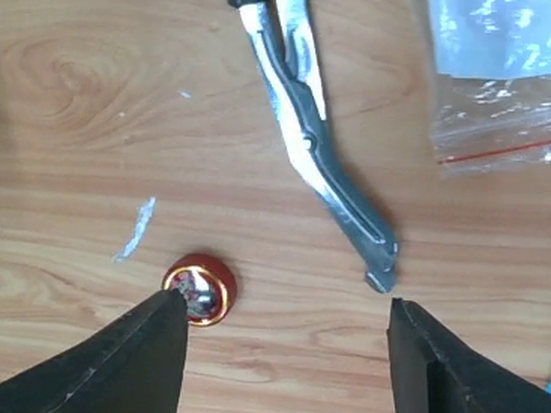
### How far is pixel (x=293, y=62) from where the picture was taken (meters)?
~0.193 m

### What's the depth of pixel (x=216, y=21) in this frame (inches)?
~7.8 in

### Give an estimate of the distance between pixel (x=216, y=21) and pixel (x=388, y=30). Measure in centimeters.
~5.2 cm

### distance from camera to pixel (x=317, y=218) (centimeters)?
~21.2 cm

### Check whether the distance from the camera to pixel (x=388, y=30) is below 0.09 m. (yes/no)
no

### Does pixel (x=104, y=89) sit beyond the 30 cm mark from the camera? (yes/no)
no

